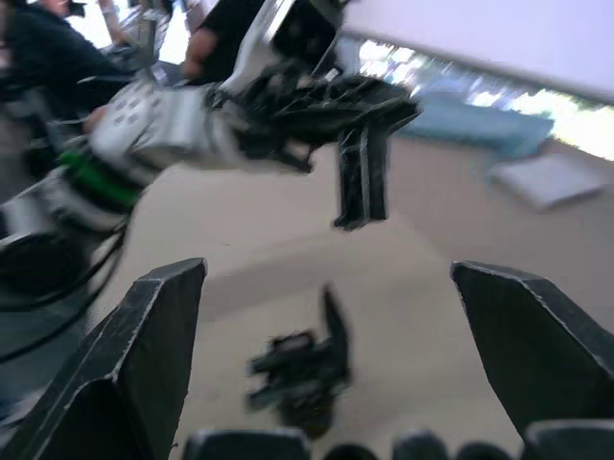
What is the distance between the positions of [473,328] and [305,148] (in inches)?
7.33

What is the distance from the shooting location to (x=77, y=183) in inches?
10.88

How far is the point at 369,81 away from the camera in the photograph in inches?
8.27

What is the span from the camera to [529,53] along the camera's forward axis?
867mm

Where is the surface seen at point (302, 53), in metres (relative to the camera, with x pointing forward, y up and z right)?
(0.249, 0.115, -0.005)

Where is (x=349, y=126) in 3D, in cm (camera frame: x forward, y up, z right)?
(20.5, 5.5, 2.2)

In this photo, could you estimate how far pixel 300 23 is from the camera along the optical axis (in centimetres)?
24.2

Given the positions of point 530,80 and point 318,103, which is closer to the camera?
point 318,103

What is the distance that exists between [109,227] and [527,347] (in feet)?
1.01

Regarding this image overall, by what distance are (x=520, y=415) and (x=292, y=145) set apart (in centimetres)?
21.0

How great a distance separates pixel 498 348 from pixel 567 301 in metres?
0.02

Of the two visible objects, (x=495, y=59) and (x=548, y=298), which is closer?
(x=548, y=298)

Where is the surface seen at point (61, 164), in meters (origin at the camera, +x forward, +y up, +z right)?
(0.282, 0.047, -0.186)

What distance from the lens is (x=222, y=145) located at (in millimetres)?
260

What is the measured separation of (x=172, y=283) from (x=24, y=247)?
0.25 metres

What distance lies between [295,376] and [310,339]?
0.03 m

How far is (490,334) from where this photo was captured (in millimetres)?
87

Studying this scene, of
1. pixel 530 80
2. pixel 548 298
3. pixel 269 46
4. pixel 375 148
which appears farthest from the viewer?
pixel 530 80

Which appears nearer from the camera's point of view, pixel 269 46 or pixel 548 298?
pixel 548 298

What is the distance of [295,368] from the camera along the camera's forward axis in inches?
10.20

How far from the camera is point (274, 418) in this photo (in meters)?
0.30

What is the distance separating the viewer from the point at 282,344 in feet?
0.90

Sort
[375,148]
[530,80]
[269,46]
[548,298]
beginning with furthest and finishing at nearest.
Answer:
[530,80], [269,46], [375,148], [548,298]
